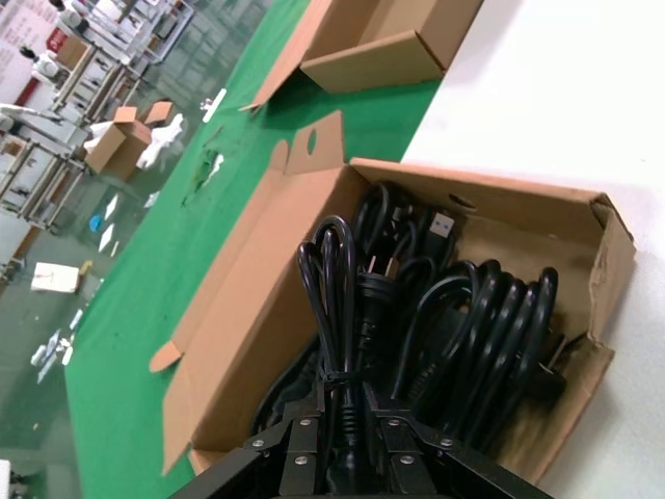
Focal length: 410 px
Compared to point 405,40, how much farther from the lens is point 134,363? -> 19.3 cm.
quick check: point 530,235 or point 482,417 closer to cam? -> Point 482,417.
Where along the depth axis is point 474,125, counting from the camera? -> 31.1 cm.
